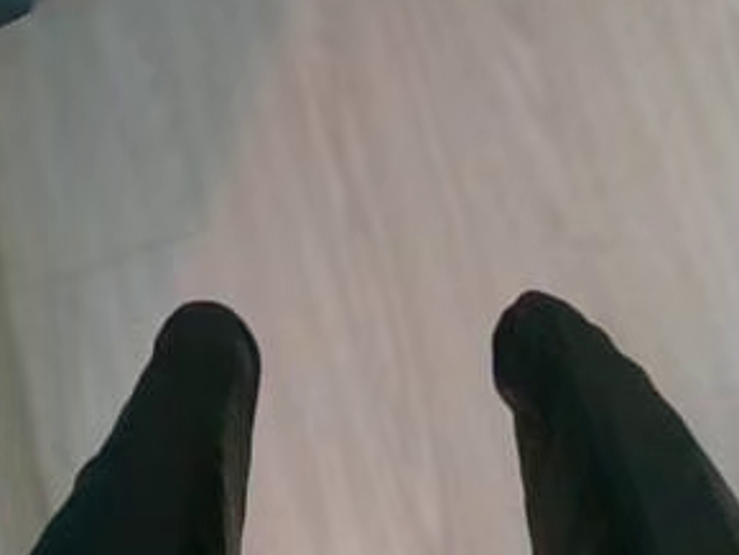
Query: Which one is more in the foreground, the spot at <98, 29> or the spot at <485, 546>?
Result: The spot at <485, 546>.
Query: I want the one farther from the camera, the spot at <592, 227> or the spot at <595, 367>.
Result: The spot at <592, 227>.
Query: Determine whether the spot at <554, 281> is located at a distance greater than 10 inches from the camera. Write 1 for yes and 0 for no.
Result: 1
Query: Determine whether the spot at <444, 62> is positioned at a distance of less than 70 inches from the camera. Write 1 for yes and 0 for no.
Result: 1
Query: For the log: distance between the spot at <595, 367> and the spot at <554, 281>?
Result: ~23.4 inches.
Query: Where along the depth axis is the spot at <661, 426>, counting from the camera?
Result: ~3.2 inches.
